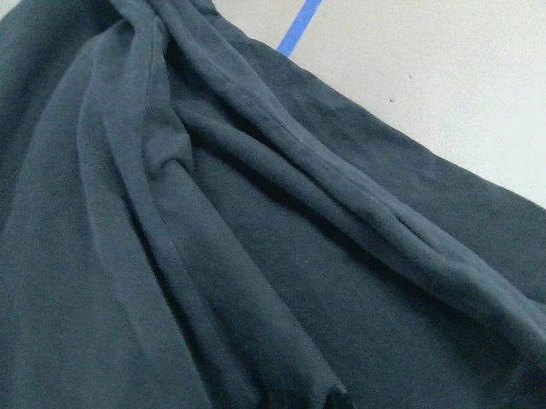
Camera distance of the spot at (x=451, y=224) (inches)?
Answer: 7.4 in
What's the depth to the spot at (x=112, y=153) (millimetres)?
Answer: 166 mm
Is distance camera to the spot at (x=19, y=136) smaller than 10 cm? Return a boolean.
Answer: False
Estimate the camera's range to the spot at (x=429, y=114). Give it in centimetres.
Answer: 22.3 cm
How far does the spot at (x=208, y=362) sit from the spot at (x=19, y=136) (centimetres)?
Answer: 14.0 cm
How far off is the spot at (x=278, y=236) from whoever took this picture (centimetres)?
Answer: 18.0 cm
